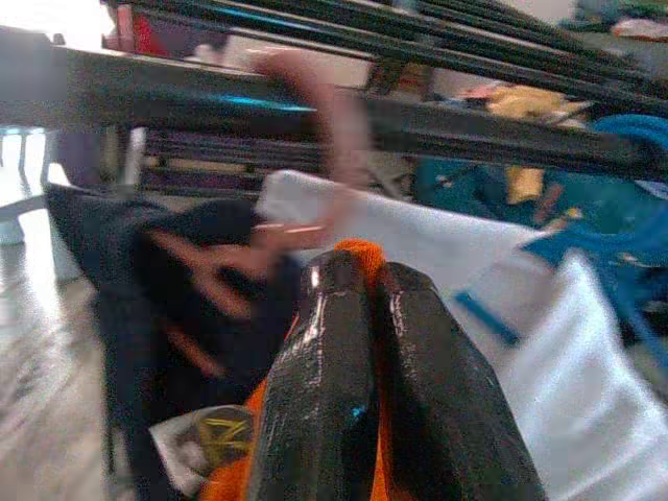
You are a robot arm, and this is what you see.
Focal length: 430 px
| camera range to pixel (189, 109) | 103 millimetres |
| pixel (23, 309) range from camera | 991 millimetres |
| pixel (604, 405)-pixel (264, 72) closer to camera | pixel (264, 72) |
